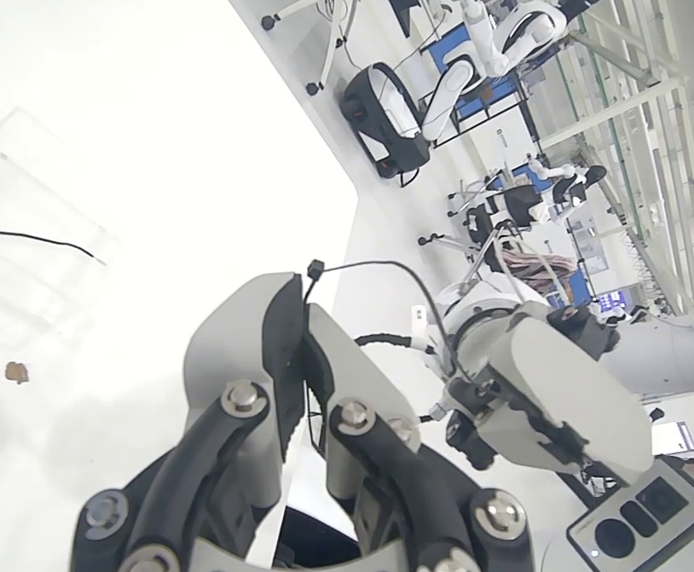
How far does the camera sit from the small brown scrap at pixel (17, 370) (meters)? 0.21
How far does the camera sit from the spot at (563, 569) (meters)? 0.40
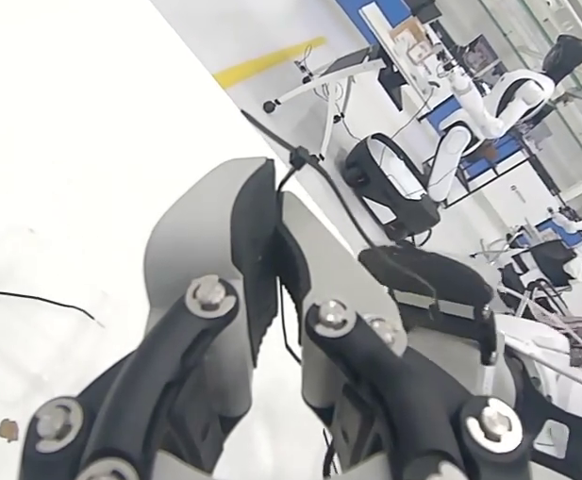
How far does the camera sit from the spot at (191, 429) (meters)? 0.08
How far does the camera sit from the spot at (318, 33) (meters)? 4.33
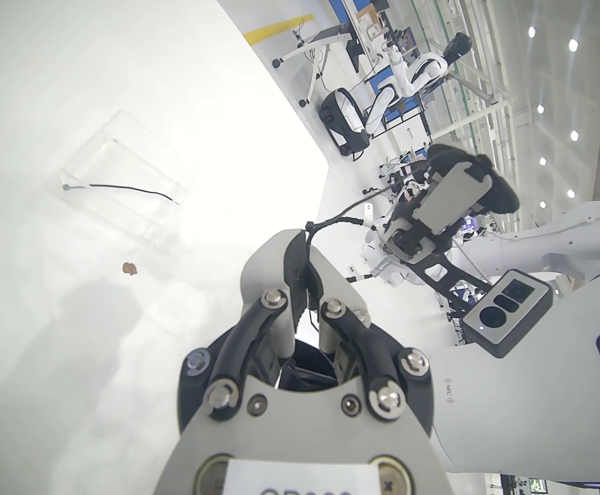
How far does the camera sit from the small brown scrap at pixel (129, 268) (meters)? 0.22
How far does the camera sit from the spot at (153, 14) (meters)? 0.31
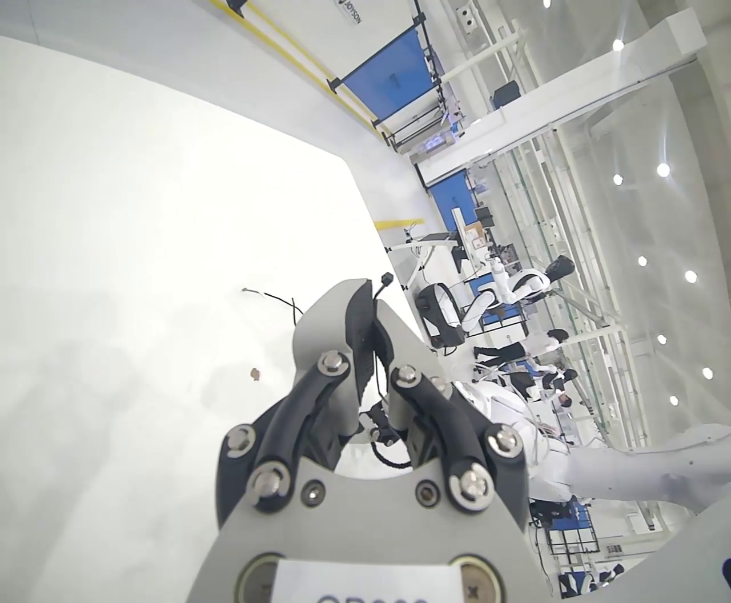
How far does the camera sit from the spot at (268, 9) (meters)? 1.77
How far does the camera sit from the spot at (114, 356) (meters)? 0.20
